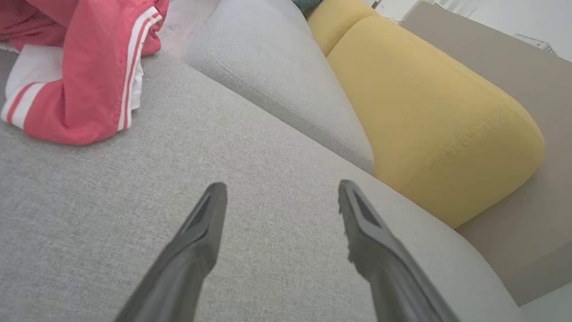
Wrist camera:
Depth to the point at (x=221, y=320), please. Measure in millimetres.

186 millimetres

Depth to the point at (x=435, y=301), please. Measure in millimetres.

61 millimetres

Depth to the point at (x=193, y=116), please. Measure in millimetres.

316 millimetres

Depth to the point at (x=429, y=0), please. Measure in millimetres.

1719 millimetres

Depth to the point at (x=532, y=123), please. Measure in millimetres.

712 millimetres

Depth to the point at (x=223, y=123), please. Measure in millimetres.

345 millimetres

